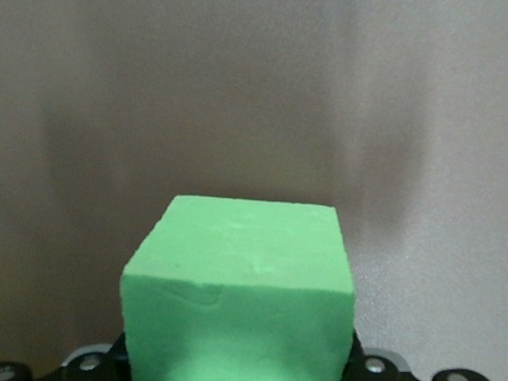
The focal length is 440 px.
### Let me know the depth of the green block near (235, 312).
Roughly 4.4 inches

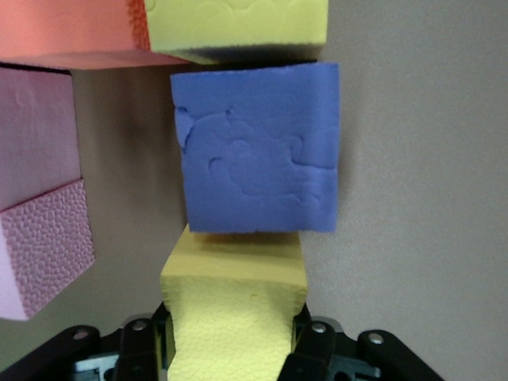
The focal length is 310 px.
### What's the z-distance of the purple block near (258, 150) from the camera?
Roughly 4.4 inches

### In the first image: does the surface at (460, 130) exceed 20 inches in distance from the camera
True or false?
False

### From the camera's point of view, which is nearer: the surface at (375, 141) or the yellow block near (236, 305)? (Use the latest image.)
The yellow block near (236, 305)

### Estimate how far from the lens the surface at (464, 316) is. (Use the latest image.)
Roughly 7.2 inches

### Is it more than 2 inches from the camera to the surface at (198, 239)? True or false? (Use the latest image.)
True

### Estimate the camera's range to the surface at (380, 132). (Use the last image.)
Roughly 6.2 inches

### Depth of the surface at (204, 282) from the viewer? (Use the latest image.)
Roughly 4.6 inches

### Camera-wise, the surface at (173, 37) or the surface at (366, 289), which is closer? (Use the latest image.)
The surface at (173, 37)

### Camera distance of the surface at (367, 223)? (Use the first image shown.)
Roughly 6.7 inches

